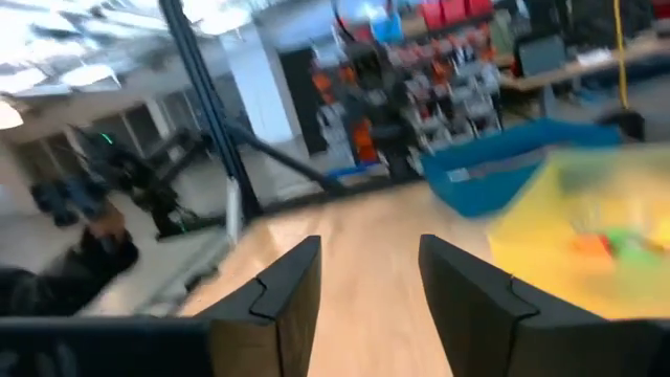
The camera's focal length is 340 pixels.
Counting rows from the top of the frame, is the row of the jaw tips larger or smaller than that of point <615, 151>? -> Larger.
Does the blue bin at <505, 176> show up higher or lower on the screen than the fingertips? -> Higher.
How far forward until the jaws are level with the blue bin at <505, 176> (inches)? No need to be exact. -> Roughly 14 inches.
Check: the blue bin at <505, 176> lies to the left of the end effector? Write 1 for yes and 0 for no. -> 0
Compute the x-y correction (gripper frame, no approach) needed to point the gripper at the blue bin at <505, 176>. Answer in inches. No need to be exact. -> 9 inches right, then 4 inches down.
